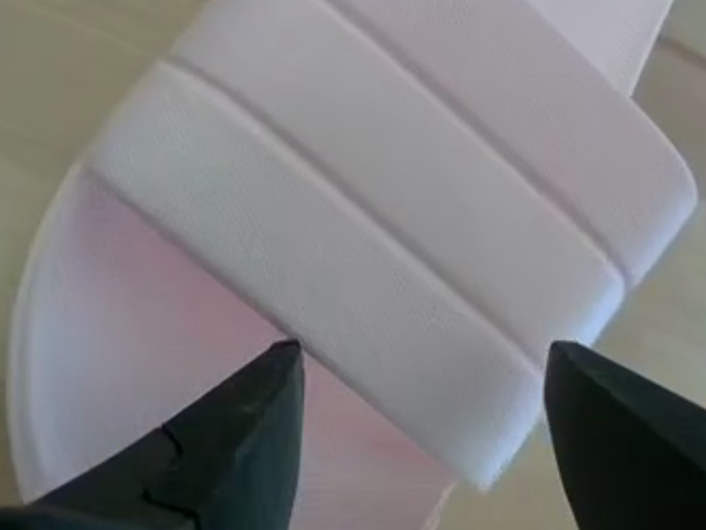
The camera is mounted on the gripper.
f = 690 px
The camera sees the spot at (392, 222) at a depth of twelve centimetres.
The depth of the spot at (607, 37) exceeds that of the spot at (400, 386) by six centimetres.
The spot at (337, 282) appears at a camera distance of twelve centimetres.
